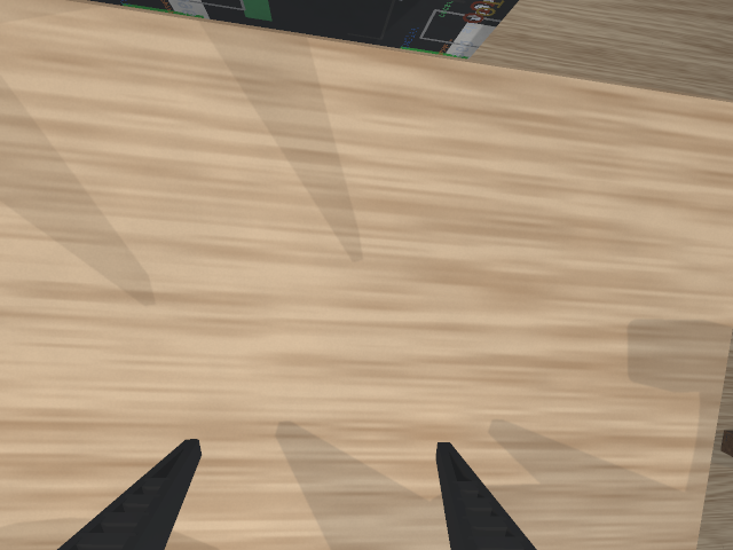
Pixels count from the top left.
The z-distance from the camera to the spot at pixel (46, 181) is 13.3 cm.
Depth-wise, of the spot at pixel (619, 166) and the spot at pixel (604, 22), the nearer is the spot at pixel (619, 166).
The image puts the spot at pixel (702, 274) at a depth of 16.9 cm.
From the spot at pixel (46, 181) to the spot at pixel (702, 274) it is 26.0 cm.
Ranking the spot at pixel (512, 515) and the spot at pixel (275, 144) by depth, the farther comes out as the spot at pixel (512, 515).
The camera is separated from the spot at pixel (202, 447) by 14.8 cm.
The vector from the spot at pixel (604, 22) to the spot at pixel (275, 144) has a length of 123.1 cm.
